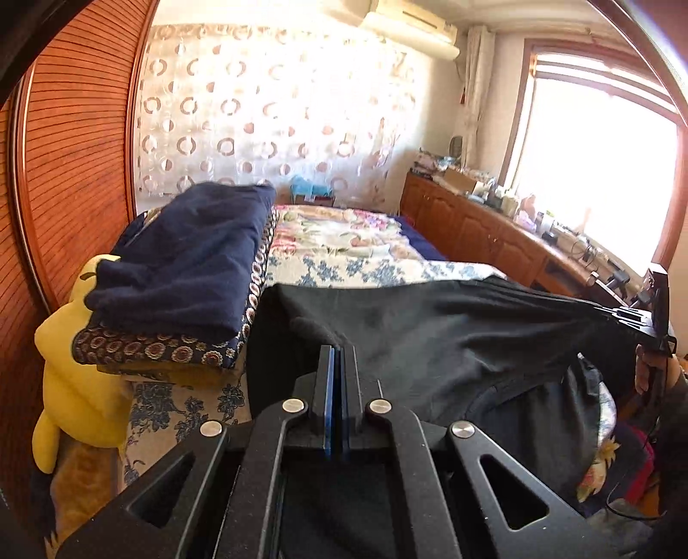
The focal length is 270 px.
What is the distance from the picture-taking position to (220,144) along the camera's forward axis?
1545mm

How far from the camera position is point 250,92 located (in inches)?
54.30

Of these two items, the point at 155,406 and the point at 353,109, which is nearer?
the point at 155,406

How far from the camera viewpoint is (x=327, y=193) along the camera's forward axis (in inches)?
74.62

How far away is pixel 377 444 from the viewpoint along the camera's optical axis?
6.4 centimetres

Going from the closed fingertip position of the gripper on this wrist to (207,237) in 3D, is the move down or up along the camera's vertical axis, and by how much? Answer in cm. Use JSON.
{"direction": "up", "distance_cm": 8.4}

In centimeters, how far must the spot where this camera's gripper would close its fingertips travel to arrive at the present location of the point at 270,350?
13.5

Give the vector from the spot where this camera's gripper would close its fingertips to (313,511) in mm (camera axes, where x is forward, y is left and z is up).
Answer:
(3, 16, -116)

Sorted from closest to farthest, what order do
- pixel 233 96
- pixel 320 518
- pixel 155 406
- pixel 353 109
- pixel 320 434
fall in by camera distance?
1. pixel 320 434
2. pixel 320 518
3. pixel 155 406
4. pixel 233 96
5. pixel 353 109

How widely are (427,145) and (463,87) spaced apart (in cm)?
70.4

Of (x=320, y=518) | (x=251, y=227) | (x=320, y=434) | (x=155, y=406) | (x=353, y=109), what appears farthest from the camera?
(x=353, y=109)

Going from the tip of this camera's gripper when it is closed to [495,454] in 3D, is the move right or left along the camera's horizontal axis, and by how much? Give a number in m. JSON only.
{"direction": "right", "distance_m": 0.042}

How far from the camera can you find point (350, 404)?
7.9 centimetres

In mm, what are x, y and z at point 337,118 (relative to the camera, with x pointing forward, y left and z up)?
(1674, -9, 1275)

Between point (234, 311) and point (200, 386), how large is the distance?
8.3 centimetres

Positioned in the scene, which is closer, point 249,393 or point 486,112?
point 249,393

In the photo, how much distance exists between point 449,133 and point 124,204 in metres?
2.462

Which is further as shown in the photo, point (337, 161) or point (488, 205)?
point (337, 161)

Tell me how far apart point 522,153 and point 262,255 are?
2099 millimetres

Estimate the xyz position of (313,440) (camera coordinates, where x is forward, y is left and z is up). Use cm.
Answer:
(6.7, 0.7, -4.3)

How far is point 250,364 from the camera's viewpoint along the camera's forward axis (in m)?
0.234

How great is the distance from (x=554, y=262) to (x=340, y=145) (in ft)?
5.418

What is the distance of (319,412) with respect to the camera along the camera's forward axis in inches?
2.92

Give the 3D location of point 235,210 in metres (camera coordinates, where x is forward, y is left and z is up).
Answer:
(0.263, 0.109, 0.086)

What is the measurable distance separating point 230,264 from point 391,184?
2.171 metres

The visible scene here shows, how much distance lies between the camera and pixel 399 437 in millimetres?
61

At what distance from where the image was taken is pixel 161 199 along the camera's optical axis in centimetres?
161.7
